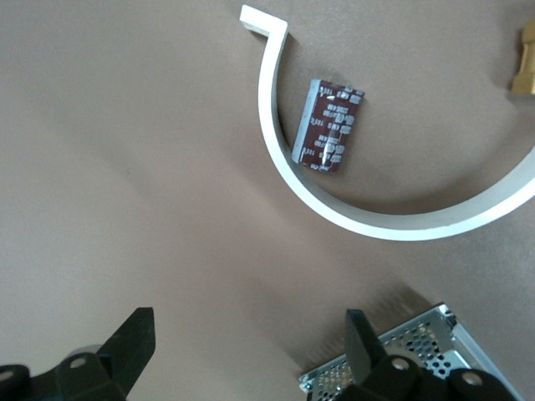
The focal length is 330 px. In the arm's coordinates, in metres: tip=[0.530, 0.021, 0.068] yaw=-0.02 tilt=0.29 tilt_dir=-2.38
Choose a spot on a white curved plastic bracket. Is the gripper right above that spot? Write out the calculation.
White curved plastic bracket: pixel (513, 191)
Spot straight below the gripper: (276, 261)
Offset right in the image ≈ 0.131 m
Offset up in the image ≈ 0.063 m
Image right, in the arm's axes = (cos(yaw), sin(yaw)) = (cos(-0.02), sin(-0.02)) = (1.000, -0.020)
Image up, in the arm's axes = (-sin(yaw), cos(yaw)) = (0.020, 1.000)
Move = offset right × image right + offset up × image up = 0.131 × (1.000, -0.020) + 0.063 × (0.020, 1.000) = (0.132, 0.060) m
Target = tip + move = (0.530, 0.021) + (0.132, 0.060) = (0.662, 0.081) m
Distance to move = √(0.132² + 0.060²) = 0.145 m
Lined up (within 0.02 m)? 0.145 ≥ 0.02, so no
